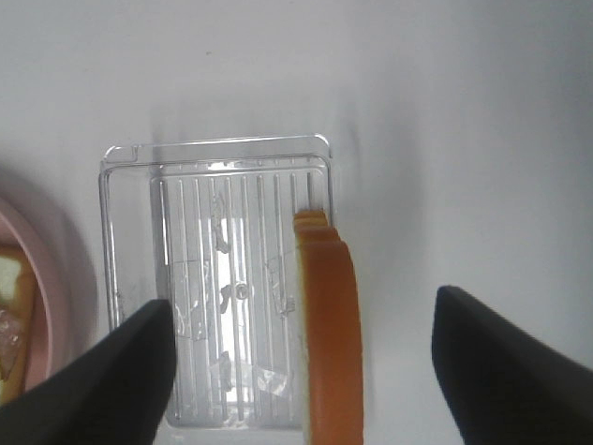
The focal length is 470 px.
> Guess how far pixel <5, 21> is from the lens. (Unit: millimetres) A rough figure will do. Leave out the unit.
318
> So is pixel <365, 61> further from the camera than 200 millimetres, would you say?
yes
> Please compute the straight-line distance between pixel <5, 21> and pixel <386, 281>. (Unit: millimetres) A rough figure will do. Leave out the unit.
313
